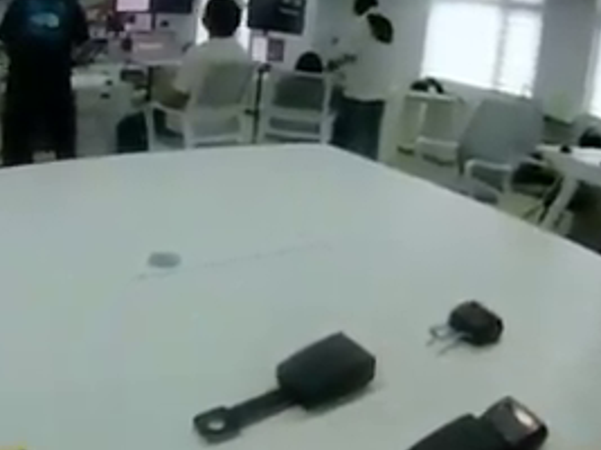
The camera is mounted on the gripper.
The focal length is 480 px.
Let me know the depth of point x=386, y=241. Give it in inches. It's about 28 inches away.
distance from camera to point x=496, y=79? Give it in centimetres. It's about 445 centimetres away.
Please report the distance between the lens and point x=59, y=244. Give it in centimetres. 59 centimetres, roughly.
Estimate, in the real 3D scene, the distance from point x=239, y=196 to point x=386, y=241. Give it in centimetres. 28 centimetres
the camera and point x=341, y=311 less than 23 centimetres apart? no
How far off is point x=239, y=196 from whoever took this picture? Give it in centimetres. Around 85 centimetres.
